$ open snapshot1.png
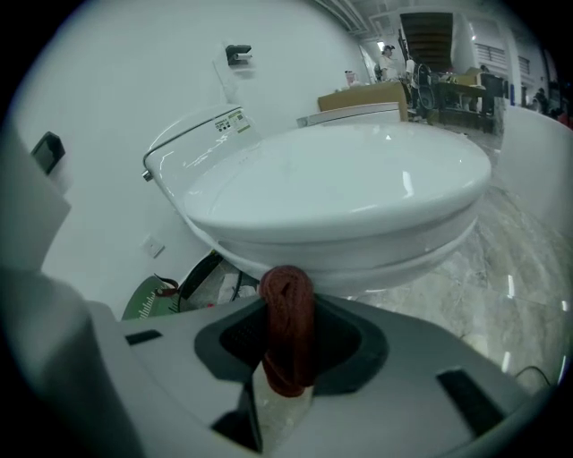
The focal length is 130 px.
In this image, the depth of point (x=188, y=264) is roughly 64 cm.
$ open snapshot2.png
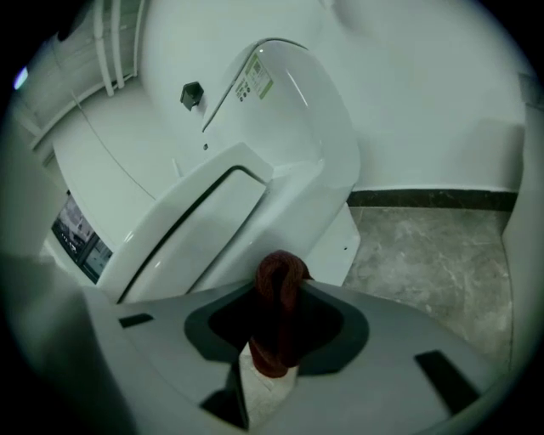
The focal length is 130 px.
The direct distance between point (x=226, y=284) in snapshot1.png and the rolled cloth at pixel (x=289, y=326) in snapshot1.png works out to 69 cm.
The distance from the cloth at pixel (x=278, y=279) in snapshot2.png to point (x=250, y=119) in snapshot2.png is 29 cm.
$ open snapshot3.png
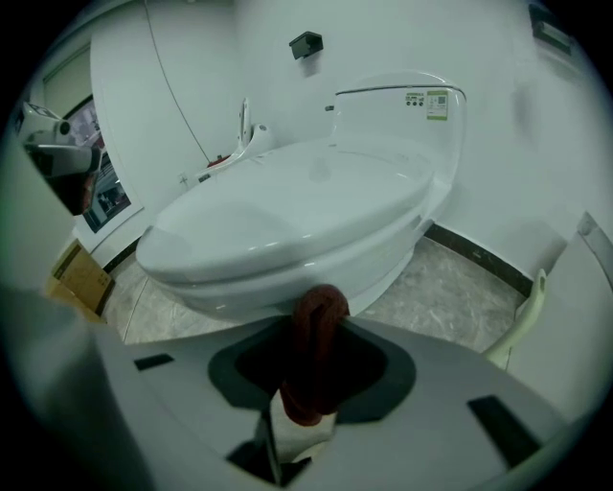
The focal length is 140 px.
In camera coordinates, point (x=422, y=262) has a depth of 56 cm.
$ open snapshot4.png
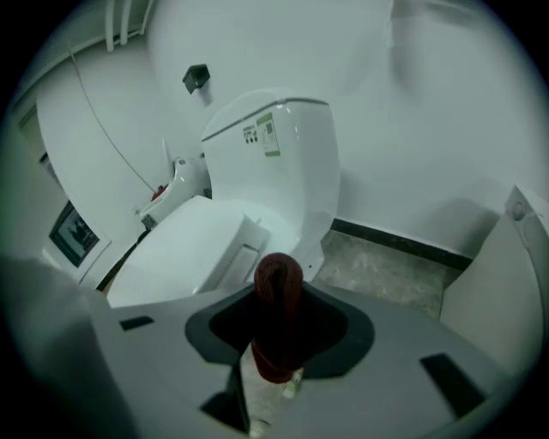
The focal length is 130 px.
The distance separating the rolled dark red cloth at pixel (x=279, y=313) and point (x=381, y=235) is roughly 66 cm.
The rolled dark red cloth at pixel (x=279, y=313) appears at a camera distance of 9 cm.
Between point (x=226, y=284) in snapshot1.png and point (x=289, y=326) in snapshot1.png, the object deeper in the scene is point (x=226, y=284) in snapshot1.png.
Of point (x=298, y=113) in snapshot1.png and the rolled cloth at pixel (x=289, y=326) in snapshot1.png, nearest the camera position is the rolled cloth at pixel (x=289, y=326) in snapshot1.png.
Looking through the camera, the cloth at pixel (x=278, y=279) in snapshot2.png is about 9 cm away.
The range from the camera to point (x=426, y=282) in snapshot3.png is 49 cm.
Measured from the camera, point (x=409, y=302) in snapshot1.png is 32 cm away.
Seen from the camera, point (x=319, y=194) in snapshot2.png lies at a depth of 15 cm.
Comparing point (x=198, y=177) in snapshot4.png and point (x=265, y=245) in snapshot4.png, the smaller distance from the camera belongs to point (x=265, y=245) in snapshot4.png.
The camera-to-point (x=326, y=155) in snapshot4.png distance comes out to 23 cm.
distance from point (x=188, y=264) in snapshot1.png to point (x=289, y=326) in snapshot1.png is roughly 82 cm
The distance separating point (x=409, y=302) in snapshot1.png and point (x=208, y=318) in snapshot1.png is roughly 53 cm.
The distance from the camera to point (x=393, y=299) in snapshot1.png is 35 cm.
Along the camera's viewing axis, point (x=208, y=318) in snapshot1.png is 6 cm out.
